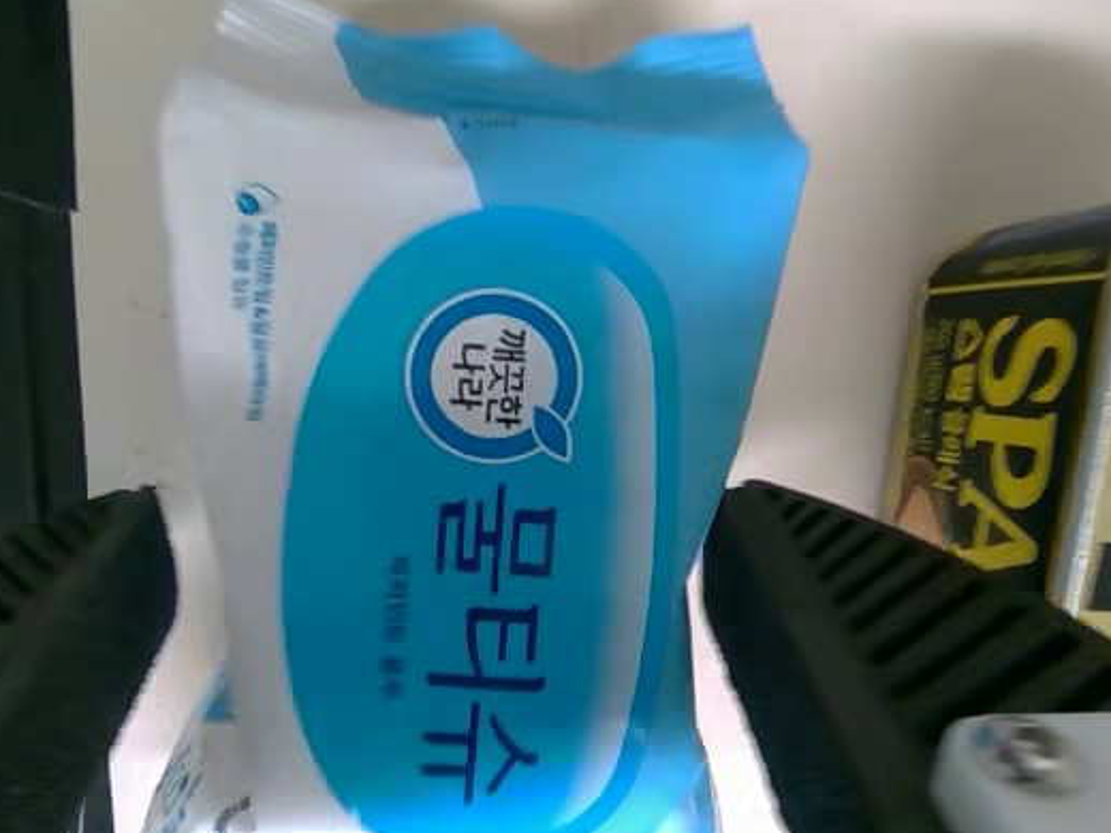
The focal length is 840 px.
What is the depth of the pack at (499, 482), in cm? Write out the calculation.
Actual span ≈ 6.1 cm
Edge pixels: (196, 455), (715, 502)
Span in the image = √((715 - 196)² + (502 - 455)²) = 521 px
Depth = focal length · actual span / span in the image = 840 · 6.1 / 521 = 9.8 cm
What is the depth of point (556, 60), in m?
0.147
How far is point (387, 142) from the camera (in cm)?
9.3
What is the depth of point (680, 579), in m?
0.105
